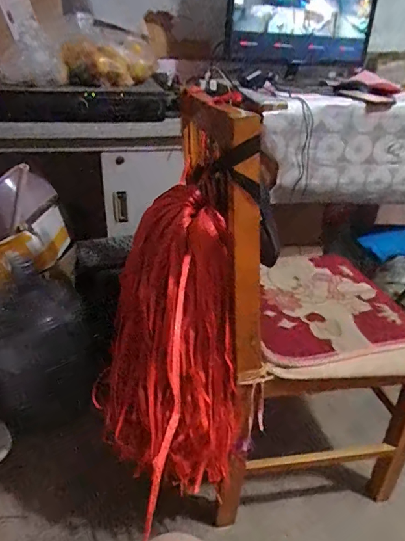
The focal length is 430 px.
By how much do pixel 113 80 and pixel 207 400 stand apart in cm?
92.3

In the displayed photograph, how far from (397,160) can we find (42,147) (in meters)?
0.994

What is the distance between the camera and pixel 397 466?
94.0cm

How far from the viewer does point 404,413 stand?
33.68 inches

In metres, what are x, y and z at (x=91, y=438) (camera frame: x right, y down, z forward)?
(-0.267, 0.405, 1.041)

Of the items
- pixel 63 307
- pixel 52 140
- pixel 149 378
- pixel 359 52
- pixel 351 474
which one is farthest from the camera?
pixel 359 52

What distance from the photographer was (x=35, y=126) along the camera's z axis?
1.187m

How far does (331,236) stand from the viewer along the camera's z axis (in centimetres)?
139.4

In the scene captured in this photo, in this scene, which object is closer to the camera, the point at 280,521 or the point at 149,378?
the point at 149,378

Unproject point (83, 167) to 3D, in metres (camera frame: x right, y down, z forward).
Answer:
(-0.361, -0.312, 1.308)

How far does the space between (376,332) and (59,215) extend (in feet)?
3.336

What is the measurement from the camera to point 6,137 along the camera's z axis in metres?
1.167

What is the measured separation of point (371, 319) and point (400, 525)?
0.479 m

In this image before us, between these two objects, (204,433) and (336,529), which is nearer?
(204,433)

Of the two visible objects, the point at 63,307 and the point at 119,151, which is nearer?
the point at 63,307

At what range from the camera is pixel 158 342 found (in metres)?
0.700

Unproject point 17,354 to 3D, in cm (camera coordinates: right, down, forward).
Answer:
(-47.9, 21.5, 111.5)

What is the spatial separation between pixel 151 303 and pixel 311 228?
68.9cm

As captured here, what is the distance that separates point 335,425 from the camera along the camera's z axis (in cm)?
131.7

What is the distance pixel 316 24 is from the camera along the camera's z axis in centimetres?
133.2

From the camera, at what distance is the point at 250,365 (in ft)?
2.339

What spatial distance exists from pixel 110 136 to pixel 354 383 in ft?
2.965

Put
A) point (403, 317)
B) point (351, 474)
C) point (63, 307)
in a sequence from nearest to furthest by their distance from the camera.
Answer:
point (403, 317)
point (351, 474)
point (63, 307)
